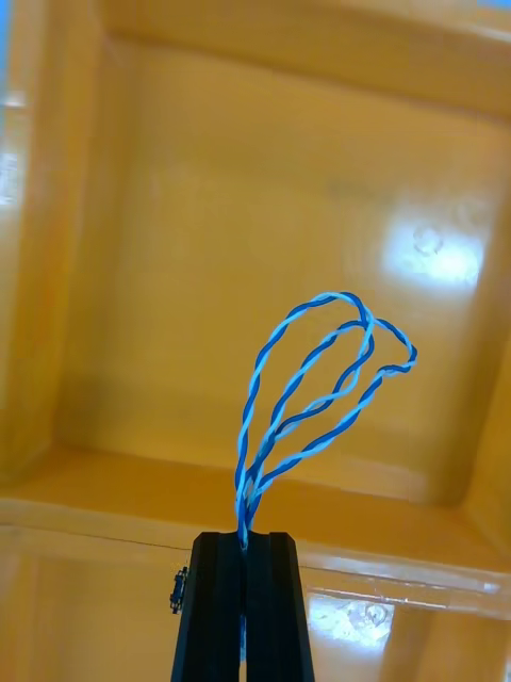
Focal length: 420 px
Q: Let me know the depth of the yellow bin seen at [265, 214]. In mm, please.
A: 273 millimetres
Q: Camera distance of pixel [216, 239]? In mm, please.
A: 274 millimetres
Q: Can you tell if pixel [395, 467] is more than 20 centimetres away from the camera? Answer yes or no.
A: yes
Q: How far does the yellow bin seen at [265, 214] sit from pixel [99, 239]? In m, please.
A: 0.109 metres
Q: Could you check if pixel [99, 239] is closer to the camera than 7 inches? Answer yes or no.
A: no
